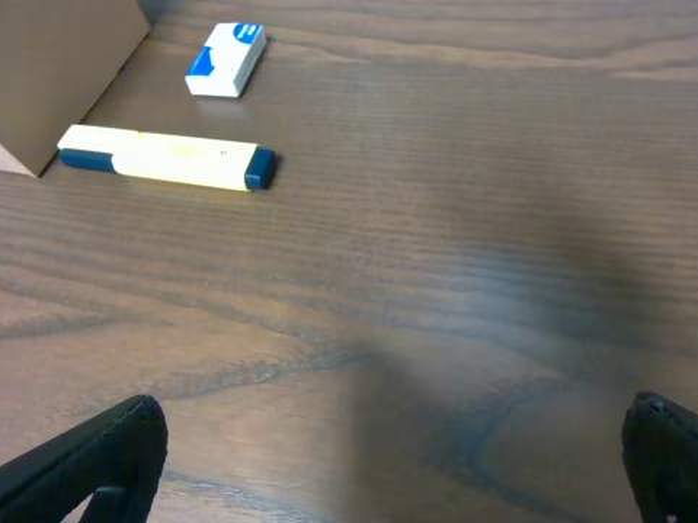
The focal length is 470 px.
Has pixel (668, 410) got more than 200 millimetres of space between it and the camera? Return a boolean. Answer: False
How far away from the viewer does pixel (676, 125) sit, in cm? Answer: About 23.2 centimetres.
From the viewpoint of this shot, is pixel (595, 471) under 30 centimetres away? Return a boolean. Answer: True
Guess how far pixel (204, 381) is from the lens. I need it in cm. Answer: About 19.9 centimetres.
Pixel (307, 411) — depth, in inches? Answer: About 7.4 inches.
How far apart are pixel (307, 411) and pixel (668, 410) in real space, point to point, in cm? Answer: About 13.5 centimetres.
